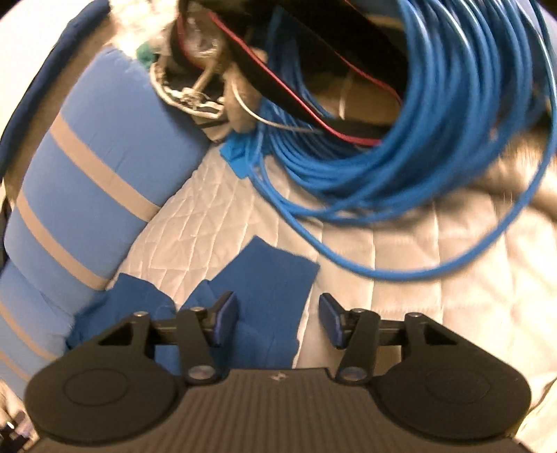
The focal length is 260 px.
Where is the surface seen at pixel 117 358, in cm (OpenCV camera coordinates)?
(-4.3, 3.3, 5.4)

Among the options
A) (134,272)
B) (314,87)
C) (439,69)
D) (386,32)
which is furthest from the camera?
(134,272)

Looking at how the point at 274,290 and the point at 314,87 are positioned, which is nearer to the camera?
the point at 274,290

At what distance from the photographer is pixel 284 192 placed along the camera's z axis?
243 mm

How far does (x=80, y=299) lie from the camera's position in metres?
0.45

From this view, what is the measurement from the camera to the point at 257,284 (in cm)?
19.6

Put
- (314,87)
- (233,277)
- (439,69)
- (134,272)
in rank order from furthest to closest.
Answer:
(134,272)
(314,87)
(233,277)
(439,69)

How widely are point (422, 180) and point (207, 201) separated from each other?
273 mm

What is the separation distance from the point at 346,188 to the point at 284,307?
9.6 cm

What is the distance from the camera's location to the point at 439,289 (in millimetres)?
118

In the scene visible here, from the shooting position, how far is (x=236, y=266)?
8.60 inches

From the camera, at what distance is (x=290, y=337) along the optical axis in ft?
0.53

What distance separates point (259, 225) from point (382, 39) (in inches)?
7.77

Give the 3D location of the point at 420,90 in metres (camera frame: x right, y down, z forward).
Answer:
(0.076, -0.075, 0.105)

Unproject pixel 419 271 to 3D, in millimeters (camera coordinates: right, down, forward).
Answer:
(80, 21, 128)

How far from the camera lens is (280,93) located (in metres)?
0.20

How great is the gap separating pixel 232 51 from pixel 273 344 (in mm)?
284

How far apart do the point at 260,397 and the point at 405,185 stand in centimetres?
14.6

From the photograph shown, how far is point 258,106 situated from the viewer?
26.8 cm

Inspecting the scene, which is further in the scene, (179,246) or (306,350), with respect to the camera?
(179,246)

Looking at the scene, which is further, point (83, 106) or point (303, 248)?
point (83, 106)

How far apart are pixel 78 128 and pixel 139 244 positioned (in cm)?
25.2

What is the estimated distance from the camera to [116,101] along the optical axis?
33.9 cm
